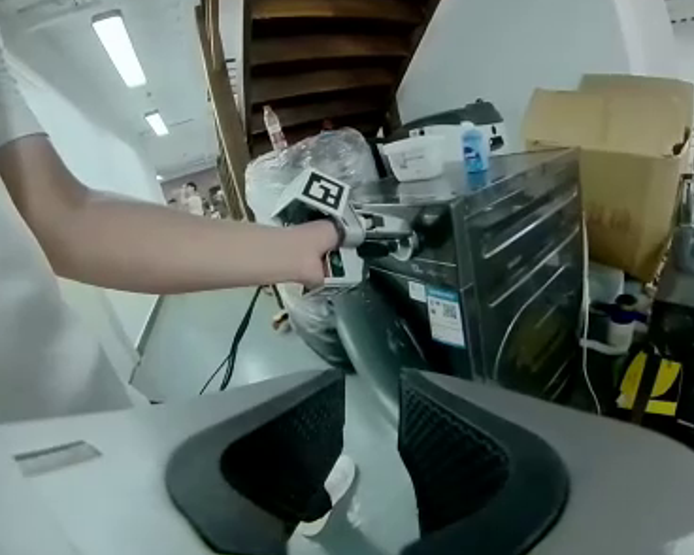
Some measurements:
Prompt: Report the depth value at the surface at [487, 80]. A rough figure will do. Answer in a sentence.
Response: The camera is 5 ft from the surface at [487, 80].

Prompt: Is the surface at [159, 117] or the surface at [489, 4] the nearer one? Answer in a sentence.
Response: That's the surface at [489, 4].

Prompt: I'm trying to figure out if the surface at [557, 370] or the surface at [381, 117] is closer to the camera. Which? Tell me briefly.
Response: The surface at [557, 370], by the look of it.

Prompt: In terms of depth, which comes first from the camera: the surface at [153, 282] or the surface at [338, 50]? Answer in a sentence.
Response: The nearer one is the surface at [153, 282].

